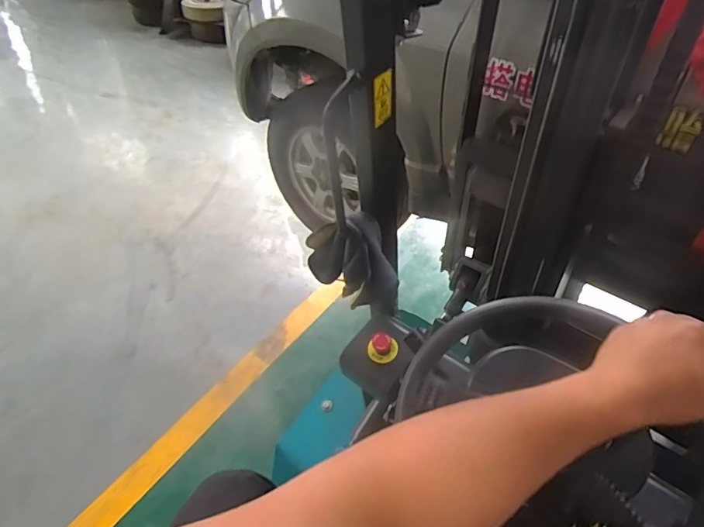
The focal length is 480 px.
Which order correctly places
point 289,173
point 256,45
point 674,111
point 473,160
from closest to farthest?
point 674,111, point 473,160, point 256,45, point 289,173

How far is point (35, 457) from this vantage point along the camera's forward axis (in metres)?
1.82

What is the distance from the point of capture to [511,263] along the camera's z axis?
909 mm

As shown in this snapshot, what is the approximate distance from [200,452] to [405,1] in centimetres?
180.2

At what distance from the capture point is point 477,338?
1139 mm

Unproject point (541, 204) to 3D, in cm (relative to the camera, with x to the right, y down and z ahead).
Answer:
(32.1, -9.9, 81.1)

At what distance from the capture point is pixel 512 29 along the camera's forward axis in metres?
1.09

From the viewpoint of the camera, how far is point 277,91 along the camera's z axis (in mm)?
2207

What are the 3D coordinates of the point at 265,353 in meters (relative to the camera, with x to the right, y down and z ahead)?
(-0.389, 0.406, 2.152)

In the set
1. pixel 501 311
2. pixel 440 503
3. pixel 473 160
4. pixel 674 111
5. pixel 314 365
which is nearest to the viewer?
pixel 440 503

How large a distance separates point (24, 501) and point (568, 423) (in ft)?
7.09

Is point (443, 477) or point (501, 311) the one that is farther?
point (501, 311)

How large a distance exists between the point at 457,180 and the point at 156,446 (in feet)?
4.91

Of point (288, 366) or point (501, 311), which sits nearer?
point (501, 311)

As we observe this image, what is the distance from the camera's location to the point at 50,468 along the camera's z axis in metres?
1.84

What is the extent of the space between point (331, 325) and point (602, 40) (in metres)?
1.83

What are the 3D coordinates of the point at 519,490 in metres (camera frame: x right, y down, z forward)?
(0.123, 0.167, 0.352)

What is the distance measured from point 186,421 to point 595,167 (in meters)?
1.71

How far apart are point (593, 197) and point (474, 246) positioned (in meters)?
0.60

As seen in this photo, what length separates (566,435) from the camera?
35.7 centimetres

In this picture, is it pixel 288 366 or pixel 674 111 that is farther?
pixel 288 366

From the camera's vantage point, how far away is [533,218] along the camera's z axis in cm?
83.0

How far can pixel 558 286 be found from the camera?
3.379ft
